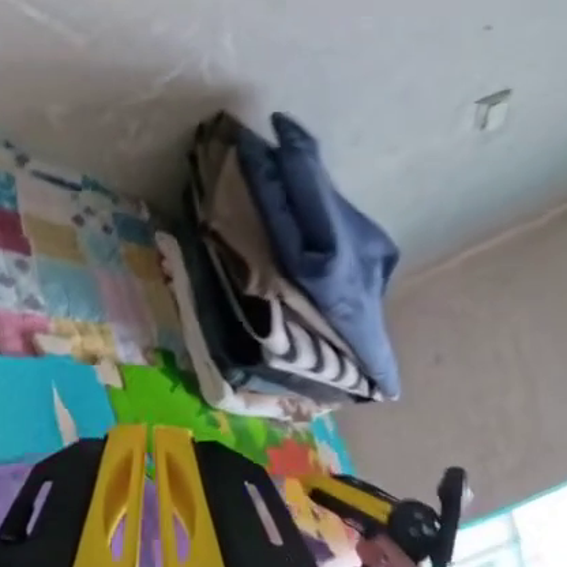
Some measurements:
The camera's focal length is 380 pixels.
Which lies at a shorter distance from the camera: the spot at pixel (374, 412) or the spot at pixel (252, 276)? the spot at pixel (252, 276)
Which lies at a shorter distance from the camera: the spot at pixel (434, 276) or the spot at pixel (71, 142)? the spot at pixel (71, 142)
Which lies at a shorter distance from the camera: the spot at pixel (250, 222) or the spot at pixel (480, 488)? the spot at pixel (250, 222)
Camera-to-spot at pixel (278, 430) range? 67.5 cm
How far is the spot at pixel (278, 430) to the spot at pixel (480, 488)? 162.0 cm
How far off is the spot at pixel (434, 276) from the spot at pixel (374, 412)? 76.3 cm
